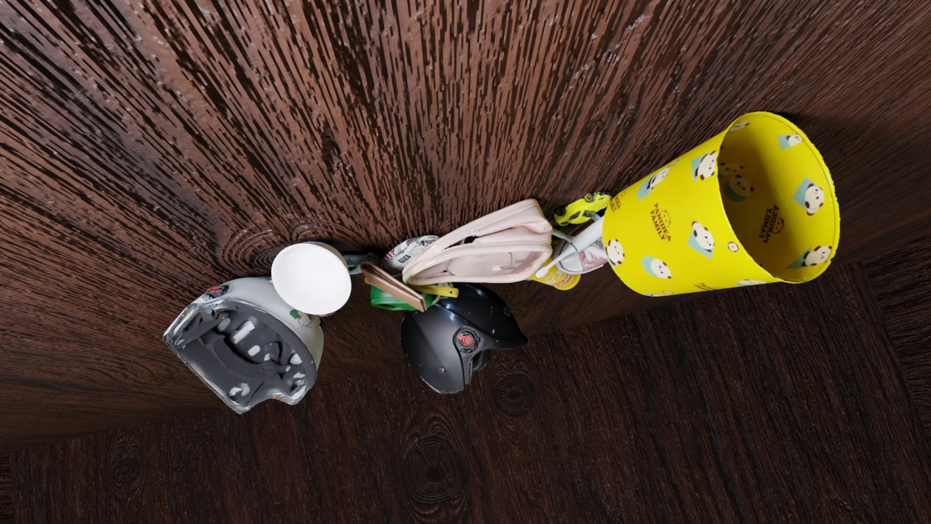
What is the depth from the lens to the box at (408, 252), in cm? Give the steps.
Opposite edges: (391, 274), (435, 235)
Actual size across the line of sight ≈ 9.8 cm
Size in the image = √((435 − 391)² + (274 − 235)²) = 59 px
Focal length ≈ 670 px
Distance from the camera = focal length × actual size ÷ size in the image = 670 × 9.8 ÷ 59 = 111.3 cm
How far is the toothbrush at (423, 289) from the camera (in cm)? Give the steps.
Opposite edges: (366, 283), (458, 291)
Actual size across the line of sight ≈ 15.7 cm
Size in the image = √((458 − 366)² + (291 − 283)²) = 92 px
Distance from the camera = focal length × actual size ÷ size in the image = 670 × 15.7 ÷ 92 = 114.3 cm
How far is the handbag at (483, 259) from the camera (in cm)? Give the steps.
Opposite edges: (405, 281), (550, 224)
Actual size across the line of sight ≈ 24.8 cm
Size in the image = √((550 − 405)² + (281 − 224)²) = 156 px
Distance from the camera = focal length × actual size ÷ size in the image = 670 × 24.8 ÷ 156 = 106.5 cm
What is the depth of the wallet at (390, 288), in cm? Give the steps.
Opposite edges: (360, 267), (426, 304)
Actual size across the line of sight ≈ 12.4 cm
Size in the image = √((426 − 360)² + (304 − 267)²) = 76 px
Distance from the camera = focal length × actual size ÷ size in the image = 670 × 12.4 ÷ 76 = 109.3 cm
